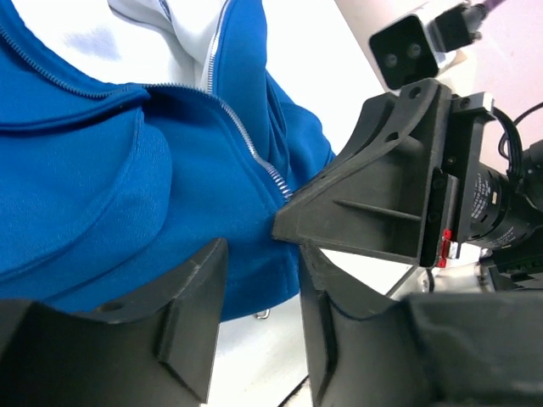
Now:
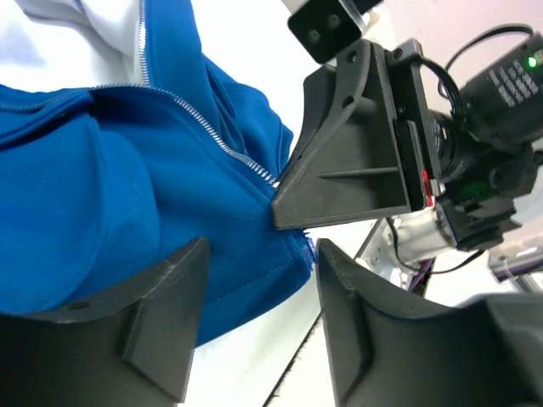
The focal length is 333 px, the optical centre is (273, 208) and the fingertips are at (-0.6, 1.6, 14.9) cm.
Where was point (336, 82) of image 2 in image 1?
[391, 114]
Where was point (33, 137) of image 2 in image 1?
[92, 122]
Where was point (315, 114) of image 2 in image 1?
[360, 138]
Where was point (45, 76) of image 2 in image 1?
[119, 70]
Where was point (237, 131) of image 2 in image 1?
[285, 146]
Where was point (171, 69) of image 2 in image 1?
[235, 79]
